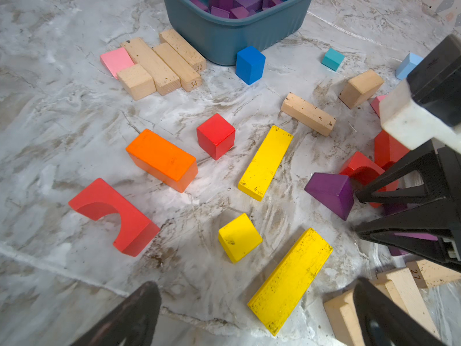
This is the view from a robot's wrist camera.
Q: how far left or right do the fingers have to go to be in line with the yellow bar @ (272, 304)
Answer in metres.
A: Close to 0.013 m to the right.
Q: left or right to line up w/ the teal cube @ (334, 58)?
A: Right, that's it.
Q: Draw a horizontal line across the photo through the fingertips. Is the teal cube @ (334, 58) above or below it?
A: The teal cube @ (334, 58) appears above the fingertips in the photo.
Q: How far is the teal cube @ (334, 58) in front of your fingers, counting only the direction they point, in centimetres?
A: Roughly 30.6 cm ahead of the tips.
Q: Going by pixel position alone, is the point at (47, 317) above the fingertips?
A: No.
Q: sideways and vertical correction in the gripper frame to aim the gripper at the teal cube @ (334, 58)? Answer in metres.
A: It's 0.127 m to the right and 0.109 m up.
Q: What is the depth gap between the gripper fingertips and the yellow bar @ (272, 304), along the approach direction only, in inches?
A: Approx. 1.4 in.
